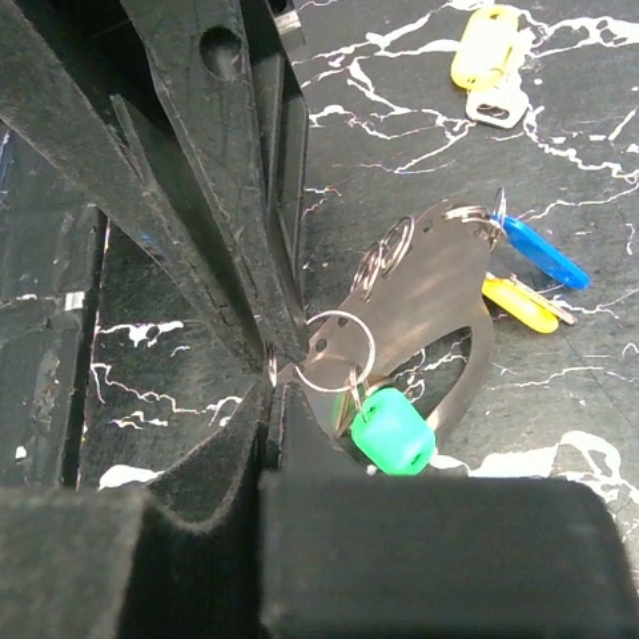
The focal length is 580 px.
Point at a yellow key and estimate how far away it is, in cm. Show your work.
Location: (489, 59)
Opposite edges: (459, 47), (517, 47)
Size in the image = 517 - 459 = 58 px
Actual size: about 2.6 cm
Depth = focal length * actual size / size in the image = 580 * 2.6 / 58 = 26.0 cm
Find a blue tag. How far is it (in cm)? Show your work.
Location: (529, 242)
Opposite edges: (503, 222), (585, 288)
Size in the image = sqrt((585 - 503)^2 + (288 - 222)^2) = 105 px
Actual size: about 4.0 cm
Depth = focal length * actual size / size in the image = 580 * 4.0 / 105 = 22.1 cm
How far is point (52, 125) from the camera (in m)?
0.113
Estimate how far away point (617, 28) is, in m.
0.254
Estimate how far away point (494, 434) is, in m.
0.214
